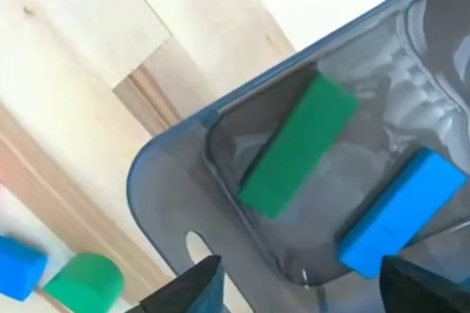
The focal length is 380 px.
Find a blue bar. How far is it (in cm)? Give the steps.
Position in the image: (399, 212)
Opposite edges: (348, 265), (447, 162)
Size in the image = sqrt((447 - 348)^2 + (265 - 162)^2) = 143 px
Physical size: about 7.5 cm
Depth = focal length * physical size / size in the image = 380 * 7.5 / 143 = 19.9 cm
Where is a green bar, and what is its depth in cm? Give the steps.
Position in the image: (293, 143)
Opposite edges: (254, 210), (340, 86)
Size in the image = sqrt((340 - 254)^2 + (210 - 86)^2) = 151 px
Physical size: about 7.7 cm
Depth = focal length * physical size / size in the image = 380 * 7.7 / 151 = 19.4 cm
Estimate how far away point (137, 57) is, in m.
0.188
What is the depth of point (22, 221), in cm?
22.5
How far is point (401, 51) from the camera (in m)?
0.183
